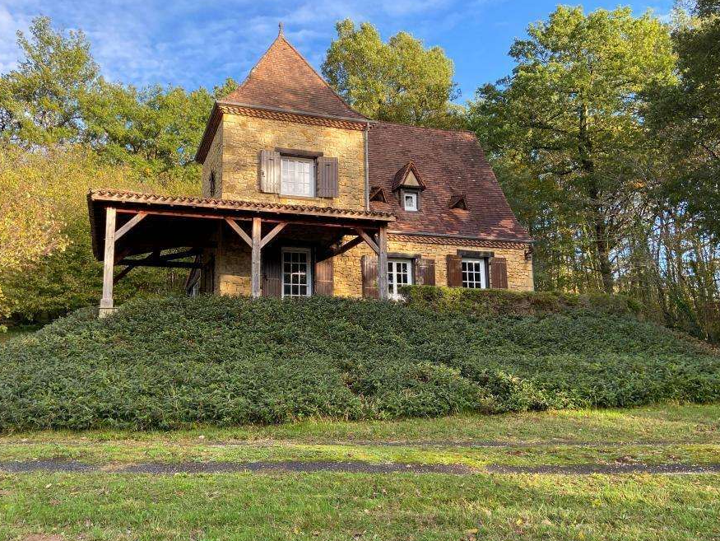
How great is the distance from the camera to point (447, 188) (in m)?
19.8

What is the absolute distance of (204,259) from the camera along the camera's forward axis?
17169 mm

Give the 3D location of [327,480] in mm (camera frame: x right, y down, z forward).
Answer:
(-303, 1964, 4792)

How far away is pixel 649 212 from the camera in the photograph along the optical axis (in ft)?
73.2

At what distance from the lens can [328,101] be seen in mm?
16939

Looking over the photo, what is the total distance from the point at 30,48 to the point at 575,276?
34901 mm

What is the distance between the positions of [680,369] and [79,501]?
36.4ft

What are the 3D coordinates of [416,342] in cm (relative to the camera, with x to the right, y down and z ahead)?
(127, 164, 1170)

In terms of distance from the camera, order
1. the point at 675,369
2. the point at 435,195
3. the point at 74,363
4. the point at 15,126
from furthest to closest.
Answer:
the point at 15,126 > the point at 435,195 > the point at 675,369 > the point at 74,363

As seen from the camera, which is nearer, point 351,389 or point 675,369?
point 351,389

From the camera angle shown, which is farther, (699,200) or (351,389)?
(699,200)

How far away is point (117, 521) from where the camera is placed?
3691mm

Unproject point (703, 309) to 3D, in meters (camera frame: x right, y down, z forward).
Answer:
(12.01, 1.36, 18.66)

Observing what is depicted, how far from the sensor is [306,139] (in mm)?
16241

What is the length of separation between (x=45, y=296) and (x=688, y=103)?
22.5m

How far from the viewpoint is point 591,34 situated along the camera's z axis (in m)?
24.7

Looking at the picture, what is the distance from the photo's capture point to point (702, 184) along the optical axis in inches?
622

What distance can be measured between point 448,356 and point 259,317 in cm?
420

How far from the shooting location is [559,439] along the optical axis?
7.18 meters

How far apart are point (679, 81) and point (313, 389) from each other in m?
22.1

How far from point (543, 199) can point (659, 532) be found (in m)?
23.4

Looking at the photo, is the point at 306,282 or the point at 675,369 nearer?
the point at 675,369

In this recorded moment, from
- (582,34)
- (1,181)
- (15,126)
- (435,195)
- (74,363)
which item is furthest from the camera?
(15,126)
